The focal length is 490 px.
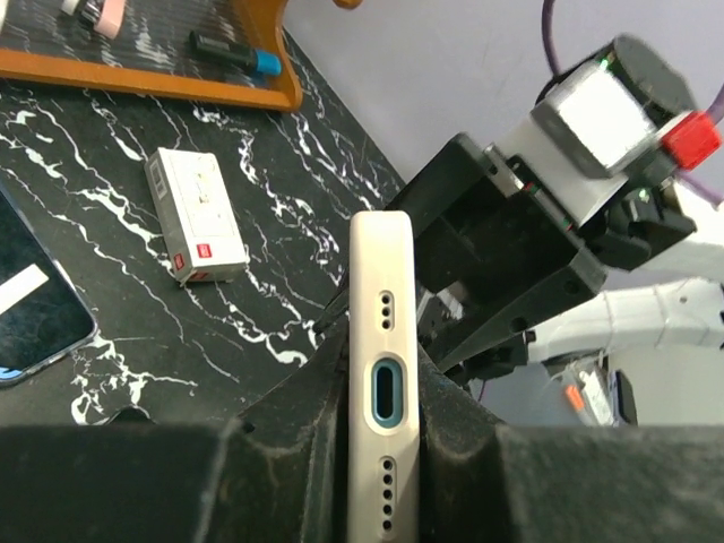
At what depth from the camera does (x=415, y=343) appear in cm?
8.5

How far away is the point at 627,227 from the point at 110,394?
374 mm

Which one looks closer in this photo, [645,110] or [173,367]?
[645,110]

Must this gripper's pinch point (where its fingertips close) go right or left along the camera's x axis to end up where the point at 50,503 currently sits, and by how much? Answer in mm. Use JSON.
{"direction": "left", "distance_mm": 24}

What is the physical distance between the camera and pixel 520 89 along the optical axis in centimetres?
65.0

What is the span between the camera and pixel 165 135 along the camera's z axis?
47.5 cm

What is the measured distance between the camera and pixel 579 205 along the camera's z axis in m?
0.229

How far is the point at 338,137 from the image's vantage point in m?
0.676

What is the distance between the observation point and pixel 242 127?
1.808ft

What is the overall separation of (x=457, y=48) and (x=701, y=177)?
1.209 feet

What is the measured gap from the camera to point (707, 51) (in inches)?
21.47

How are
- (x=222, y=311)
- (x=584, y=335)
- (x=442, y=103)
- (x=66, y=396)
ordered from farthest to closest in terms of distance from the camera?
(x=442, y=103), (x=584, y=335), (x=222, y=311), (x=66, y=396)

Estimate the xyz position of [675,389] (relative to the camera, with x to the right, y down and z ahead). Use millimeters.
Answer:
(1296, 488, 1940)

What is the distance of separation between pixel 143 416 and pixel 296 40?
55.7 centimetres

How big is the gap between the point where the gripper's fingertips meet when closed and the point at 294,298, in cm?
36.9

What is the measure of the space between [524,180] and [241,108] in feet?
1.361

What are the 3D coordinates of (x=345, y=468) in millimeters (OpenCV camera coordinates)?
(-3, 34, 84)

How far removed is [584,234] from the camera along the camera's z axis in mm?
314

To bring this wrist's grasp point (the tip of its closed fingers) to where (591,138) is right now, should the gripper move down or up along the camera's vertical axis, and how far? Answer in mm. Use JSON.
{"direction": "up", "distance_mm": 72}

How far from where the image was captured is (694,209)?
0.340 m

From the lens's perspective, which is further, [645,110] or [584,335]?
[584,335]

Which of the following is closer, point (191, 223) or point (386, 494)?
point (386, 494)

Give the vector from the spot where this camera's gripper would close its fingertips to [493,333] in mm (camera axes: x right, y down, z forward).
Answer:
(64, 12, 98)

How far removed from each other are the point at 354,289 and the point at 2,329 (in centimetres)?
32.4

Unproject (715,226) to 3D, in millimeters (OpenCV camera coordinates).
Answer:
(259, -33, 344)

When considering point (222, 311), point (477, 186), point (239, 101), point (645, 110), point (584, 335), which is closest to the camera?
point (645, 110)

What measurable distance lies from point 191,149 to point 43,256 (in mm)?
186
